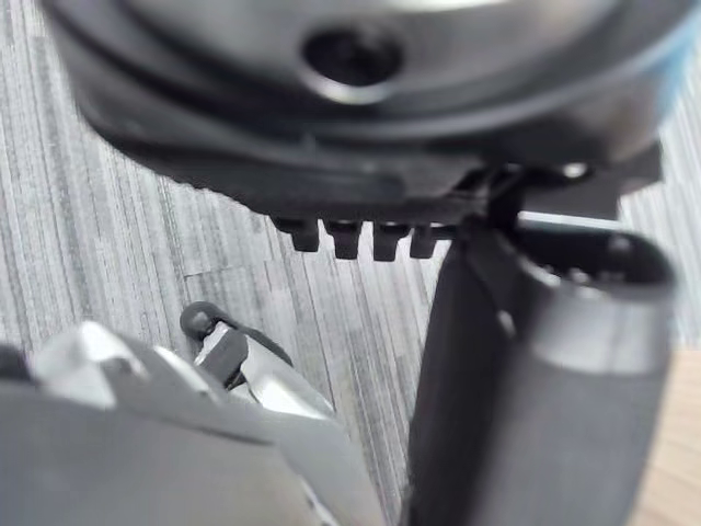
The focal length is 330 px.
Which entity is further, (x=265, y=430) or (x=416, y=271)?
(x=416, y=271)

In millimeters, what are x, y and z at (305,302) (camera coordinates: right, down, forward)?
(-110, 41, 599)

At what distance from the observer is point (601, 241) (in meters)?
0.054

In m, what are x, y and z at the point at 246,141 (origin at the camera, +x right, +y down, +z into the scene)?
(-0.017, -0.020, 0.048)

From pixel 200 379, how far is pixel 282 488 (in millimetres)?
30

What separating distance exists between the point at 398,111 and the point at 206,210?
57.1 cm

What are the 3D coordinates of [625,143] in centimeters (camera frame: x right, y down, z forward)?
(4.0, -2.1, 5.0)

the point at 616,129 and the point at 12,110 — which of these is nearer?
the point at 616,129

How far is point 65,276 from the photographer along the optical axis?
475mm

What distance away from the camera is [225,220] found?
0.551 m

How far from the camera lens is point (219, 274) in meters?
0.548

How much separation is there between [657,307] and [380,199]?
0.046m

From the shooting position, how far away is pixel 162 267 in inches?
20.42

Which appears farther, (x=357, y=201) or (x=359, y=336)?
(x=359, y=336)

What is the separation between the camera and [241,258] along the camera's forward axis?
560 millimetres

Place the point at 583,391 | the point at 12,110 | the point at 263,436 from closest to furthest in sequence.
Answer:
the point at 583,391
the point at 263,436
the point at 12,110

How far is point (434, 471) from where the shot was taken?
0.206 ft

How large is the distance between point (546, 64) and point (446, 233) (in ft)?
0.223

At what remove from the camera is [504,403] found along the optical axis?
0.160 ft

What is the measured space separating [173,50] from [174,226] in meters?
0.560

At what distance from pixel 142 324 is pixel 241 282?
158mm

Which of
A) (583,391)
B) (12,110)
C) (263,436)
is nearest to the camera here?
(583,391)

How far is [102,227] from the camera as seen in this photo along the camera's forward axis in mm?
491
